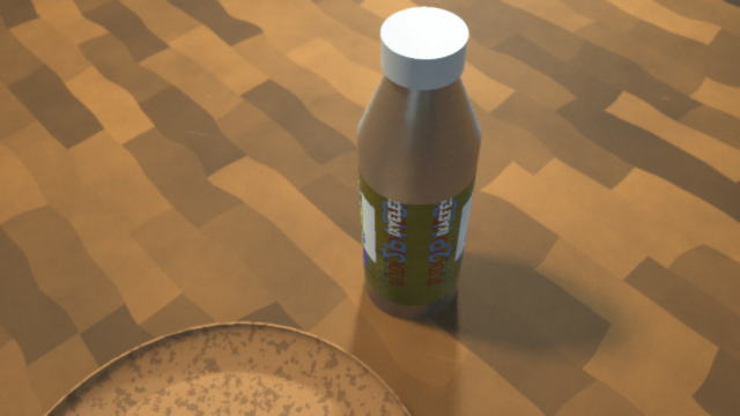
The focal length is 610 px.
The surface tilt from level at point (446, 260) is 90°.
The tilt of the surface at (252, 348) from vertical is 64°.
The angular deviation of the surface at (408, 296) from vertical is 0°.
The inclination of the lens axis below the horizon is 50°.
